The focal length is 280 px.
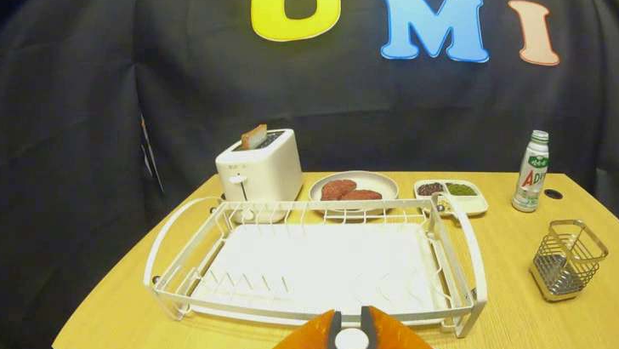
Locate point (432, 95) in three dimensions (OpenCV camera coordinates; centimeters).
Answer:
(35.8, -28.3, 75.5)

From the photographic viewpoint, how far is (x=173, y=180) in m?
0.935

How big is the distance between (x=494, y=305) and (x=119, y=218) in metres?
1.010

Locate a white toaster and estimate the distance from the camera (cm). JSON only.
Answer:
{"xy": [259, 170], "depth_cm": 50.4}

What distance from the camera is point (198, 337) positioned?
0.923 feet

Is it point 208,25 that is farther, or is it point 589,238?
point 208,25

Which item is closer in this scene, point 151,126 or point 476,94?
point 476,94

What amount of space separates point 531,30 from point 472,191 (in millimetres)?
751

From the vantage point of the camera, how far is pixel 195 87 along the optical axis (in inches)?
32.24

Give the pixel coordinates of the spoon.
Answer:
(351, 342)

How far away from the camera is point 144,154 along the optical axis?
2.876ft

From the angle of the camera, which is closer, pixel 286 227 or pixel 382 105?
pixel 286 227

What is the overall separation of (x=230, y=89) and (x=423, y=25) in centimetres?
62.7

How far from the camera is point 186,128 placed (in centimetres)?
86.9

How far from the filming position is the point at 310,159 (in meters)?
0.873

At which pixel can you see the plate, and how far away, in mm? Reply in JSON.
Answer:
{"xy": [381, 184], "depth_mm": 663}

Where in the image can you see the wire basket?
(567, 260)

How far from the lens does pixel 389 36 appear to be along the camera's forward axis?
2.340ft

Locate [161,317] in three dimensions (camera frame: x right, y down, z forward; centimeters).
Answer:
(-22.8, 22.3, 31.3)

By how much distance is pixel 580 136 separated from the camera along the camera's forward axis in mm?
660

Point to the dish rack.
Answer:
[476,285]

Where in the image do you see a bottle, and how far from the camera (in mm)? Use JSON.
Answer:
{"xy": [531, 174], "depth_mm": 428}

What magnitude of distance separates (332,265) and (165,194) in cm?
81.4
